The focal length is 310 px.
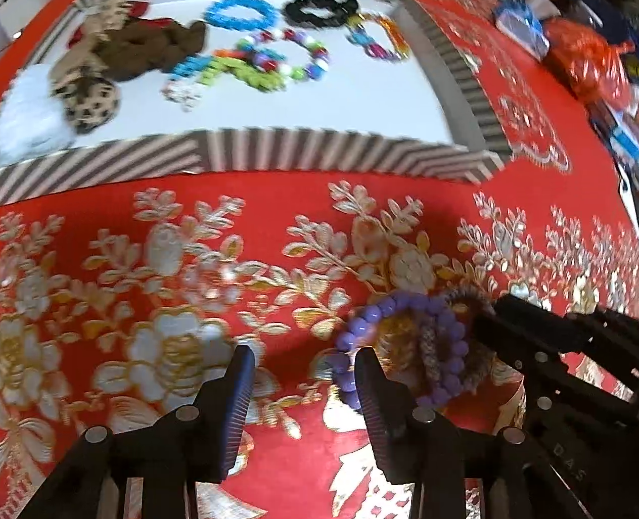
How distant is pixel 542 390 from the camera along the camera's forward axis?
0.320ft

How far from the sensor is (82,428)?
0.099 m

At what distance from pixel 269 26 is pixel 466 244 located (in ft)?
0.729

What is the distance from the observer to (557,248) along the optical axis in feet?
0.676

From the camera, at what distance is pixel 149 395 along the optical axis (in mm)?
114

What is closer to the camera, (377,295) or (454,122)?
(377,295)

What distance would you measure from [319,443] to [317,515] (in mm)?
40

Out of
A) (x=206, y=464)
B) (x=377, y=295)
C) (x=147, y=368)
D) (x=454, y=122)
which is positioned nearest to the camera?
(x=206, y=464)

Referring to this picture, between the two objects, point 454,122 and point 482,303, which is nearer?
point 482,303

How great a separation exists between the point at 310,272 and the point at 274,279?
0.058 feet

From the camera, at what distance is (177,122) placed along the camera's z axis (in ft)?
0.512

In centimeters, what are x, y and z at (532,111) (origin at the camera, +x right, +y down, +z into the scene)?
(24.9, -17.7, 27.2)

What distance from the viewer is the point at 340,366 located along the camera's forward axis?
0.133 meters

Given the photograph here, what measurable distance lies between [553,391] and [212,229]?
0.173m

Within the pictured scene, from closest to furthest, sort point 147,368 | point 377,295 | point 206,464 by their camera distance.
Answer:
point 206,464 < point 147,368 < point 377,295

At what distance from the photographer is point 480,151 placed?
152mm

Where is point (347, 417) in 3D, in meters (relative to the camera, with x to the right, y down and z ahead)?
(0.014, 0.073, 0.131)

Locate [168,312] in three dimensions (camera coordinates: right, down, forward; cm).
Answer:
(-6.8, 2.3, 12.7)

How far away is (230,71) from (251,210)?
10.7 centimetres

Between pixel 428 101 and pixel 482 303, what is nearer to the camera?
pixel 482 303

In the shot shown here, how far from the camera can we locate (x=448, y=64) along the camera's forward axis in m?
0.205

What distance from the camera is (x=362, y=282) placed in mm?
153
